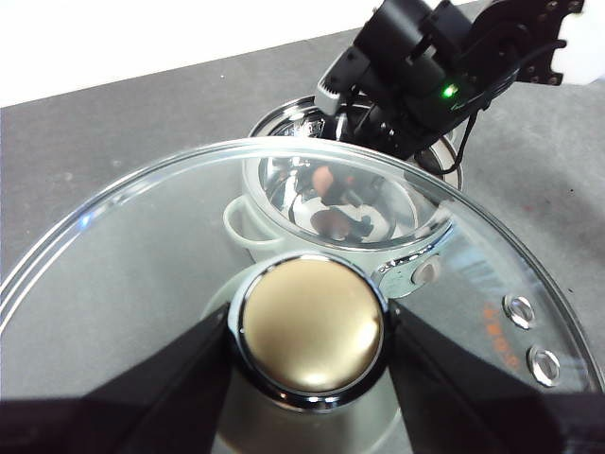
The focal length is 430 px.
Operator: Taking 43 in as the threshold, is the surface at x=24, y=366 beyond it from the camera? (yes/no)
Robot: No.
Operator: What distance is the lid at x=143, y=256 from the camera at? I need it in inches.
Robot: That's 19.9 in.
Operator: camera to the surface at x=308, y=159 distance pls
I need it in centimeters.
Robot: The surface at x=308, y=159 sits about 22.0 cm away.
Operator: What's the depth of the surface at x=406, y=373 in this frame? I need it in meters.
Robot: Close to 0.104 m.
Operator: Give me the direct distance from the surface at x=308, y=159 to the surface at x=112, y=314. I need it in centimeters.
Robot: About 36.9 cm apart.
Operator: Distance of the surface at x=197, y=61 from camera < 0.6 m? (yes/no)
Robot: No.
